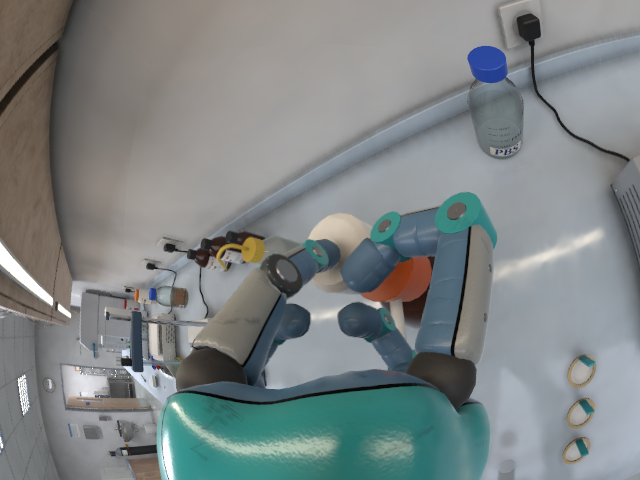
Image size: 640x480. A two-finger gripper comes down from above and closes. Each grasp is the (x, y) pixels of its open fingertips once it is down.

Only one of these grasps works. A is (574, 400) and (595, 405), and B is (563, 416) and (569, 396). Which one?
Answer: A

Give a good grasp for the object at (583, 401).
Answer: [[583, 414], [588, 394]]

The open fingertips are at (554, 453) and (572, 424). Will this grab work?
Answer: No

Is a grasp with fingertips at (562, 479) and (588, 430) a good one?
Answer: Yes

